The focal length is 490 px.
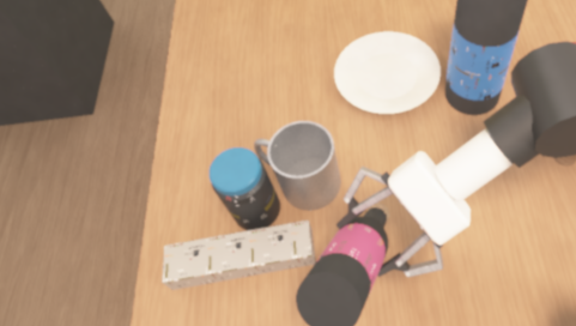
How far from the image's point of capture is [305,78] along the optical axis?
827 millimetres

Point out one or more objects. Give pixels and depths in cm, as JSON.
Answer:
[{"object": "box", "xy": [238, 255], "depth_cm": 65.5}, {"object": "jar", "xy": [244, 188], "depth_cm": 60.3}, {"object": "bottle", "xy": [487, 17], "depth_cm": 55.9}]

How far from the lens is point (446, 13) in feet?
2.775

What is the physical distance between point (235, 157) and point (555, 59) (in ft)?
1.247

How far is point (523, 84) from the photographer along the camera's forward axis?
433mm

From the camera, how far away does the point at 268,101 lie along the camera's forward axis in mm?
817

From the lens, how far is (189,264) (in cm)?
66.3

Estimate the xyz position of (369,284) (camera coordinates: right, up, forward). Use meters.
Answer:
(0.076, -0.113, 0.462)

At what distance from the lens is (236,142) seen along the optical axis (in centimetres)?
78.8

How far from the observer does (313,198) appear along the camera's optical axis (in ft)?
2.207

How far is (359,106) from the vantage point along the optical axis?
29.89 inches

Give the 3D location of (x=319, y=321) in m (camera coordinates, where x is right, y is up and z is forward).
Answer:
(0.028, -0.141, 0.450)

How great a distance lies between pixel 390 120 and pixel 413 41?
0.159 metres
